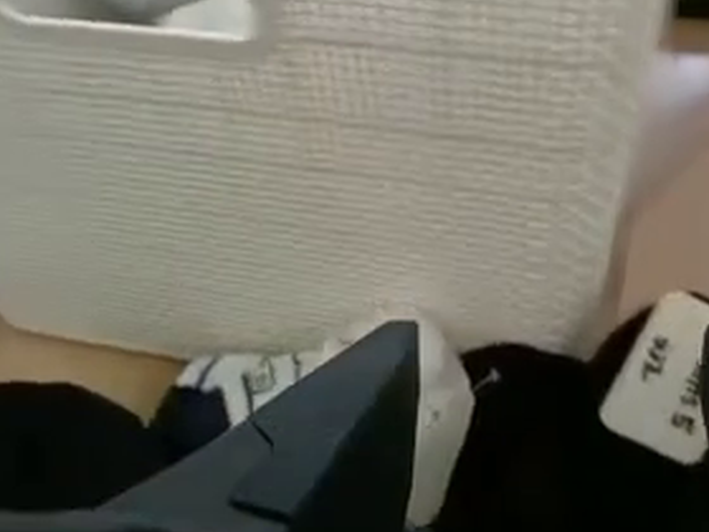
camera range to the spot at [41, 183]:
11.6 inches
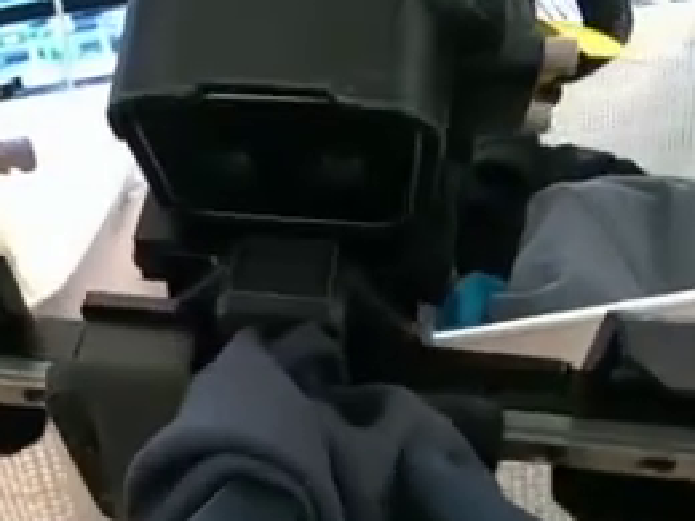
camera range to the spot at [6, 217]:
19.6 inches
